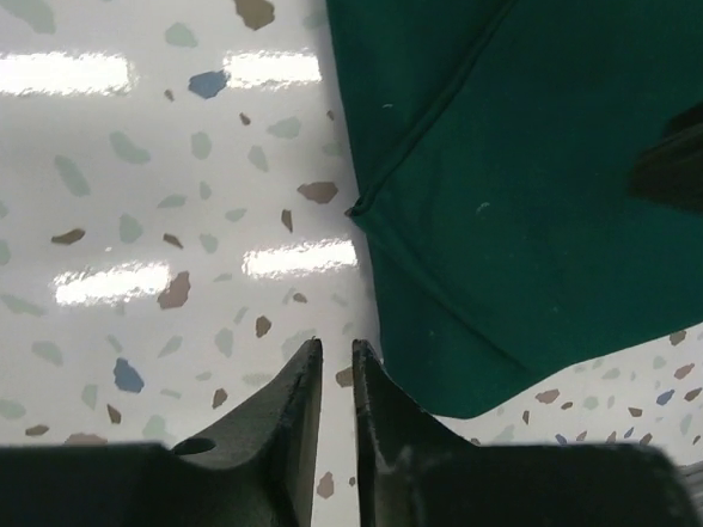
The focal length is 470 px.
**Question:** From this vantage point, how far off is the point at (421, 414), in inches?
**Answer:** 3.4

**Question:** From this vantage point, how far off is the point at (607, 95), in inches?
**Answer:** 10.0

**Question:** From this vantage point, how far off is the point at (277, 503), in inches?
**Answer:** 2.5

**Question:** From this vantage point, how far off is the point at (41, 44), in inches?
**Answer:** 7.6

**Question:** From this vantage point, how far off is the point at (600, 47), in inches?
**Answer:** 9.6

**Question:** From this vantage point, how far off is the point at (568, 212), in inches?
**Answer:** 10.4

